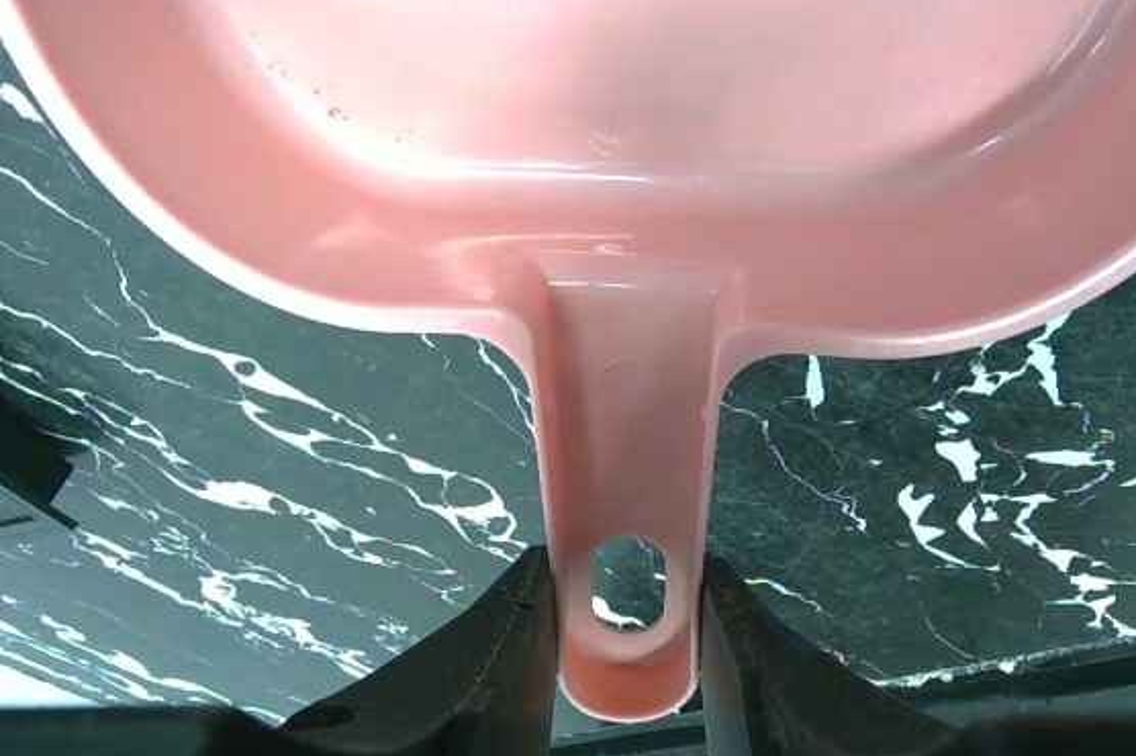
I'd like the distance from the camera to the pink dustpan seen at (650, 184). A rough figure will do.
12 centimetres from the camera.

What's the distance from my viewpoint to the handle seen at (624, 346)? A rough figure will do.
Looks like 11 centimetres.

